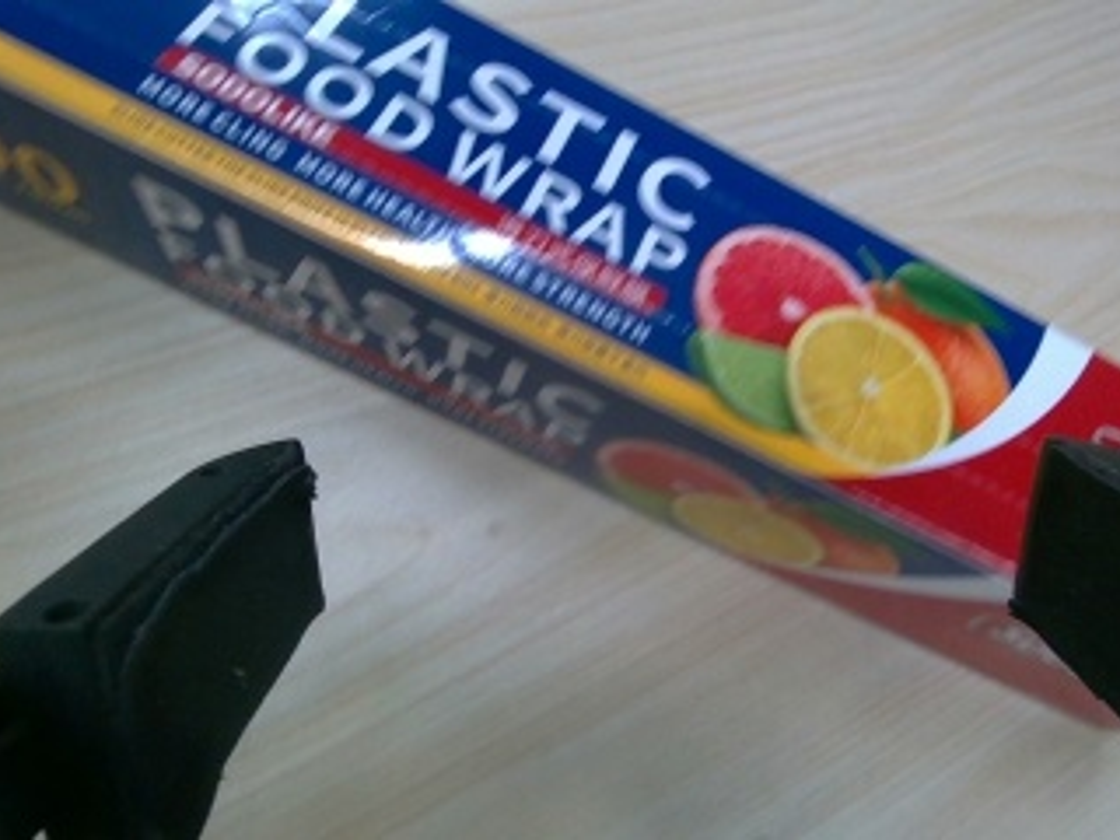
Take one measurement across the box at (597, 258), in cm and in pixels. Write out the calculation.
Physical size ≈ 6.9 cm
Opposite edges: (508, 444), (664, 119)
Size in pixels = sqrt((664 - 508)^2 + (444 - 119)^2) = 361 px
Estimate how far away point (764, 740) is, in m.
0.160
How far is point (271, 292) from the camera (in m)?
0.139
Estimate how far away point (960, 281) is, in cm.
14.0
